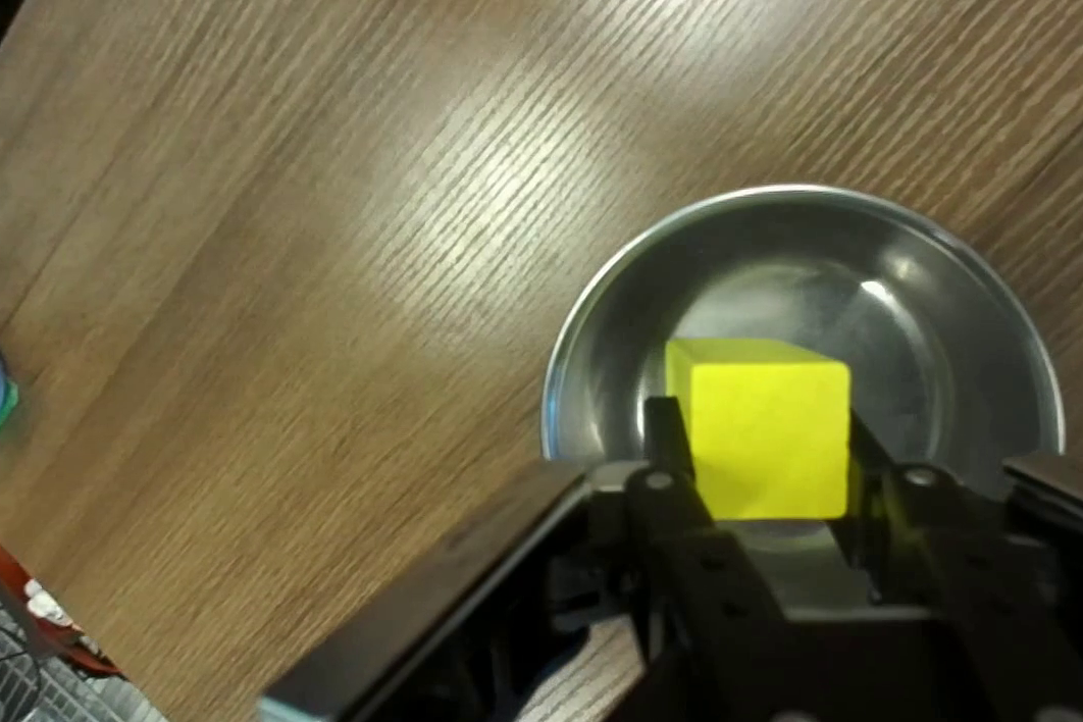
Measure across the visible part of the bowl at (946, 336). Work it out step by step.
True size ≈ 11.4 cm
Opposite edges: (569, 314), (1043, 344)
Size in pixels = √((1043 − 569)² + (344 − 314)²) = 475 px
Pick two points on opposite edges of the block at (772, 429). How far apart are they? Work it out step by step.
True size ≈ 3.3 cm
Opposite edges: (686, 429), (851, 429)
Size in pixels = 851 − 686 = 165 px
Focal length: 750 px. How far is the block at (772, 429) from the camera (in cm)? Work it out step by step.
Distance from the camera = focal length × true size ÷ size in pixels = 750 × 3.3 ÷ 165 = 15.0 cm
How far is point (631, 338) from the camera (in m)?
0.217
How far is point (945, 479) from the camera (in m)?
0.128
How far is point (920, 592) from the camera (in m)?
0.107
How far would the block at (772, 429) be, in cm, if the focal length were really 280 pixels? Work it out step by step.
Distance from the camera = focal length × true size ÷ size in pixels = 280 × 3.3 ÷ 165 = 5.6 cm
